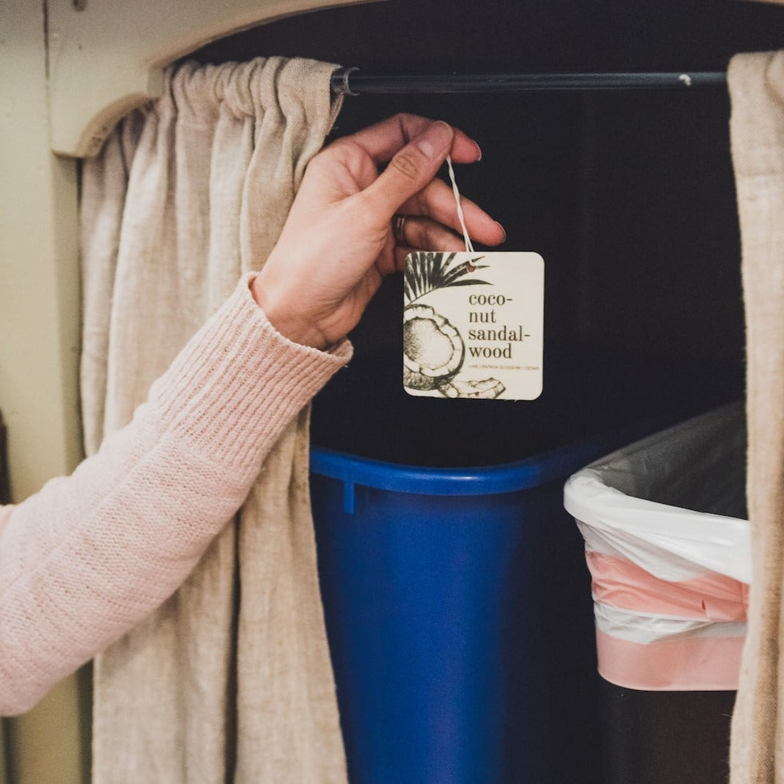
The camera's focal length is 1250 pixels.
> Would you say the sweater cuff near (240,383) is wider than 17 cm?
no
> How wide does the hand have to open to take the square paper tag near (473,325)? Roughly is fine.
8 cm
> Need the sweater cuff near (240,383)'s length. Roughly is fine.
11 cm
> Depth estimate for the square paper tag near (473,325), please. Roughly is fine.
68 cm
